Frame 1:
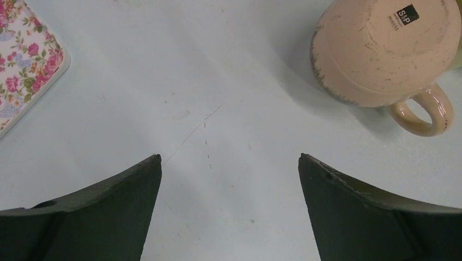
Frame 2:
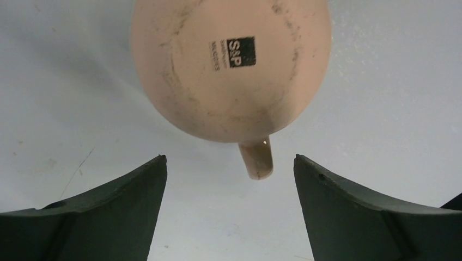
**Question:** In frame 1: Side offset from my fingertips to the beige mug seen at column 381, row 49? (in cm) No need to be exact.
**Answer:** right 10

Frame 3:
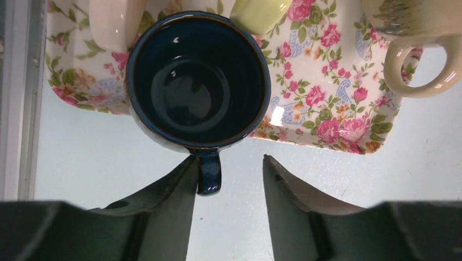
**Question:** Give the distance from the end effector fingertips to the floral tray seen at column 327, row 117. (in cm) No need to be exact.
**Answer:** 13

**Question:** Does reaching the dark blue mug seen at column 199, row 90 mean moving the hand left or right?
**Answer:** left

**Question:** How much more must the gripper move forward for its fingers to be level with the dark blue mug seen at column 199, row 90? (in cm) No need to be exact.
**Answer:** 4

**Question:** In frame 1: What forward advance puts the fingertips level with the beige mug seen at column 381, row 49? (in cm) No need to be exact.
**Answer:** 6

